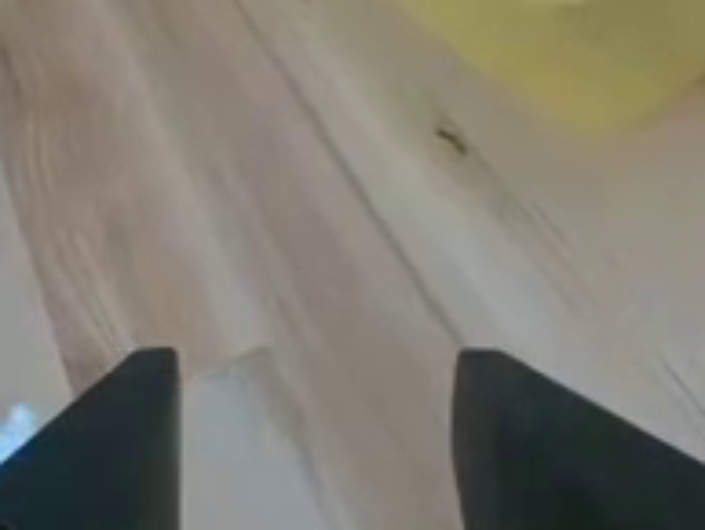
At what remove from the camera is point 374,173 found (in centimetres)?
27.8

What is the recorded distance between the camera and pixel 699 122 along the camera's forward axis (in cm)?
26.6

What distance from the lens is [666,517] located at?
76mm

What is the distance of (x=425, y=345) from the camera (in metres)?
0.247

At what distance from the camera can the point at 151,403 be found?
93mm

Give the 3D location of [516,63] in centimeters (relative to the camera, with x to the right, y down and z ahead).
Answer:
(3.6, -4.5, 27.0)

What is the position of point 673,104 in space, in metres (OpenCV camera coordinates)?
(0.070, -0.036, 0.271)

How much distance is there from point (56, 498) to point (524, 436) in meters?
0.035

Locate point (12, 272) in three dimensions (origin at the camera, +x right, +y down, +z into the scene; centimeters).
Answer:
(-8.4, 0.2, 28.5)

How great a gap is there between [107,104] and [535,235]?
0.124 m

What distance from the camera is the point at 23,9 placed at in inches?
13.83

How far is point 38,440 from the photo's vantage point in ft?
0.277

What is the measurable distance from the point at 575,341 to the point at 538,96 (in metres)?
0.064

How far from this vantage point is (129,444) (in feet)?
0.275

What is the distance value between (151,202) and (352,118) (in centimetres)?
5.3

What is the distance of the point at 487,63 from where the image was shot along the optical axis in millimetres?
286
